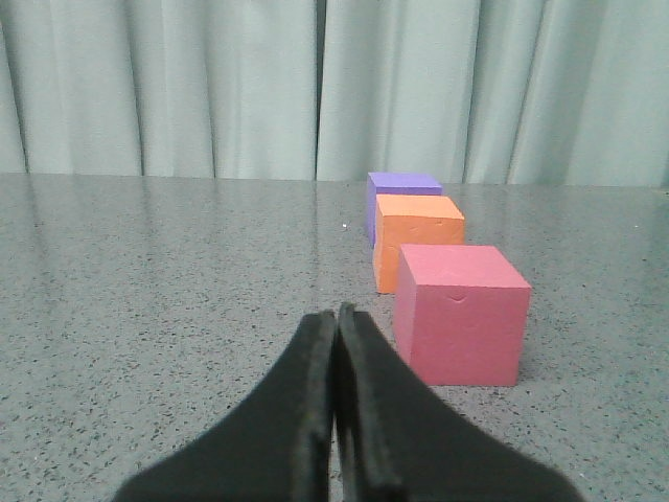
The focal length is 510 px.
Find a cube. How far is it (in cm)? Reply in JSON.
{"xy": [463, 298], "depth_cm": 26.3}
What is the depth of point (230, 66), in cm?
69.9
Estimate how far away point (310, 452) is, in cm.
6.7
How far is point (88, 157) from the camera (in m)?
0.711
